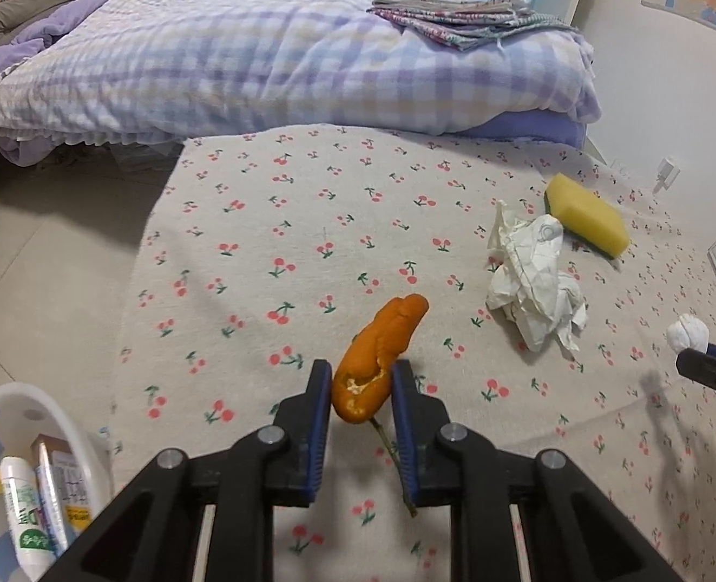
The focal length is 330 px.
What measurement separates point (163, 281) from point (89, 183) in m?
0.869

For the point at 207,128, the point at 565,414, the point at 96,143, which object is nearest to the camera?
the point at 565,414

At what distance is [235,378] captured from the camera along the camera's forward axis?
0.162 metres

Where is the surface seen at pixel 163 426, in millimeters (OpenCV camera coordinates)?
(-103, 72, 145)

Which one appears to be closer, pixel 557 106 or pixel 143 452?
pixel 143 452

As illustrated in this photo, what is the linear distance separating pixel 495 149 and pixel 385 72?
0.493ft

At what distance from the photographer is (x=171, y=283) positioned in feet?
0.645

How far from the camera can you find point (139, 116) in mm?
372

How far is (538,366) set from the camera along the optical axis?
0.184 meters

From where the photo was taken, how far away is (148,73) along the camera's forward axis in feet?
1.117

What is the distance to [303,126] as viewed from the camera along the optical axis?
1.017ft

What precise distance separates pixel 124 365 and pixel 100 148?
39.77 inches

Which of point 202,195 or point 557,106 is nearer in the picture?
point 202,195

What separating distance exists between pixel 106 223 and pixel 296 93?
60.5 centimetres

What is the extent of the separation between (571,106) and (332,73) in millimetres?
270

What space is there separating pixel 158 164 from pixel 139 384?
0.786m

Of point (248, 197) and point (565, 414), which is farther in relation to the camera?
point (248, 197)

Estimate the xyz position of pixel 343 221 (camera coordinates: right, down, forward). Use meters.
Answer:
(-0.011, -0.050, 0.235)

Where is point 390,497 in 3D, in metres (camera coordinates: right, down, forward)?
(0.015, 0.096, 0.134)

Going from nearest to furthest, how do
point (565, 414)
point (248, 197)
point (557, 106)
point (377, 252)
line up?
point (565, 414)
point (377, 252)
point (248, 197)
point (557, 106)

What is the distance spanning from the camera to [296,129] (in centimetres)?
30.5

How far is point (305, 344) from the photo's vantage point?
176 millimetres

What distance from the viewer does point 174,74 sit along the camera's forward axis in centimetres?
34.1
